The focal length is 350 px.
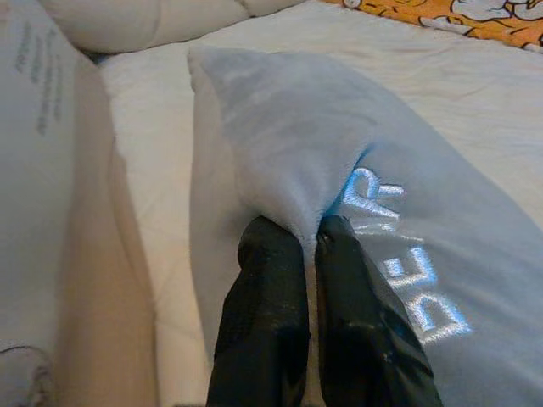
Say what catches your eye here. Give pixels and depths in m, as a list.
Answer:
- pillow [339, 170]: 0.107 m

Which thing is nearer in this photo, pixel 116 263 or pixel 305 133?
pixel 305 133

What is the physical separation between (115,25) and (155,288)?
0.760 m

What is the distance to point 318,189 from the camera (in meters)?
0.095

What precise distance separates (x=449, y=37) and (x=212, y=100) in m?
0.717

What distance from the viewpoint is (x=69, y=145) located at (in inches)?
15.75

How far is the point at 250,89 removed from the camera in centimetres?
20.0

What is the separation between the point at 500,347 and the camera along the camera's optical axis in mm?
94

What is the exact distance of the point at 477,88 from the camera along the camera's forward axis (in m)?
0.580

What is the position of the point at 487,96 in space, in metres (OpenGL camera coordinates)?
(0.345, 0.177, -0.559)

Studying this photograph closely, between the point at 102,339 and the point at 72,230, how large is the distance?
4.17 inches

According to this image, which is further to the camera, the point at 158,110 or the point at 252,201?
the point at 158,110

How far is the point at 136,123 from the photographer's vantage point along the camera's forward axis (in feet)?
1.982

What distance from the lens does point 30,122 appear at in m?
0.335

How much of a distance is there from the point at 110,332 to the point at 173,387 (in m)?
0.065

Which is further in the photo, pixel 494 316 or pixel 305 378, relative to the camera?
pixel 494 316

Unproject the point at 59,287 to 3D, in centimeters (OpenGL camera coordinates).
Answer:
(-15.5, -5.9, -25.2)

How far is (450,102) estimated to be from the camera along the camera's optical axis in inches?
21.98
